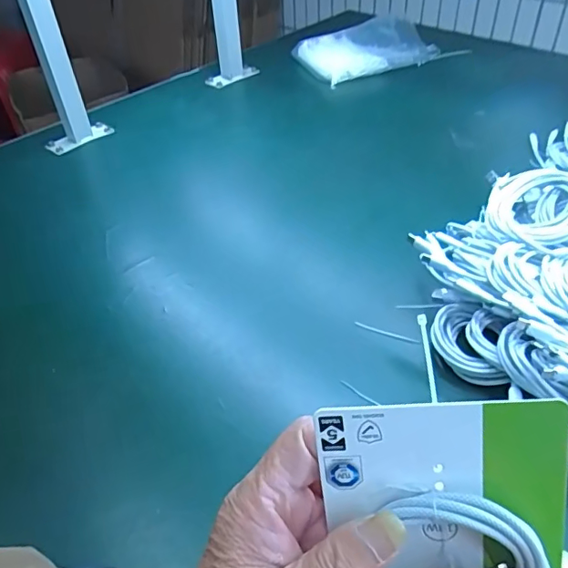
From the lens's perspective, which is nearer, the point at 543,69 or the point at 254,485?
the point at 254,485

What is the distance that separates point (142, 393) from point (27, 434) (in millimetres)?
96

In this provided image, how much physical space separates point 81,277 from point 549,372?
471 millimetres

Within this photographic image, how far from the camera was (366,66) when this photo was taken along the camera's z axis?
2.978 ft

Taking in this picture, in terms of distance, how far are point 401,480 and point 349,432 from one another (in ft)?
0.106

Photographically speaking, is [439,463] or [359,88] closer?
[439,463]

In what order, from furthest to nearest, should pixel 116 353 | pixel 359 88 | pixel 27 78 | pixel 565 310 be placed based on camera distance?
pixel 27 78, pixel 359 88, pixel 116 353, pixel 565 310

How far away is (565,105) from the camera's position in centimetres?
85.0

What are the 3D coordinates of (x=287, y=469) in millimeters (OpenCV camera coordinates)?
(2, 81, 224)

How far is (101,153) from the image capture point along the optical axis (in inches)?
31.10

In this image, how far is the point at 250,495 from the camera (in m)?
0.223

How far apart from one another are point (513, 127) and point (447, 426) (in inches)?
28.38

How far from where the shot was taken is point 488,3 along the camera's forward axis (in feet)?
4.640

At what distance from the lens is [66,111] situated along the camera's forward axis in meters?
0.800

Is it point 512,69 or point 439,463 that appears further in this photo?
point 512,69

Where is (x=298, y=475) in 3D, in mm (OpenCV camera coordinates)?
(6, 83, 224)

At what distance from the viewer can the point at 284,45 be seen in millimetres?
1032

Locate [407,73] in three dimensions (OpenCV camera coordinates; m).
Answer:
(0.215, -0.365, 0.907)

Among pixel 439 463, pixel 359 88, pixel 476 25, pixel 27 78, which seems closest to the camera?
pixel 439 463

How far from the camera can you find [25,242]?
0.646 metres

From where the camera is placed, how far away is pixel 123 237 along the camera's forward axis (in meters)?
0.680

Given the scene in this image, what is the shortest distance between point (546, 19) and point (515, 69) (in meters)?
0.570

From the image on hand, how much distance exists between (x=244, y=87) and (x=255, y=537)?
2.786 ft
